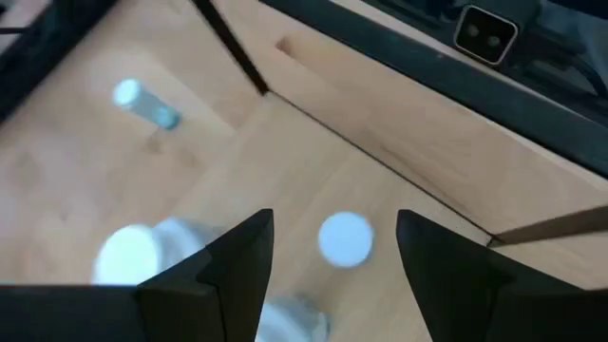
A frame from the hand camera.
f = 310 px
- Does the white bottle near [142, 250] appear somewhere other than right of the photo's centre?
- yes
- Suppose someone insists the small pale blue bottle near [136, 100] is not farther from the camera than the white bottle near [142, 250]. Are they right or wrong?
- wrong
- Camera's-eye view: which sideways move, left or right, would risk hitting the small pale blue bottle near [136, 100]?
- left
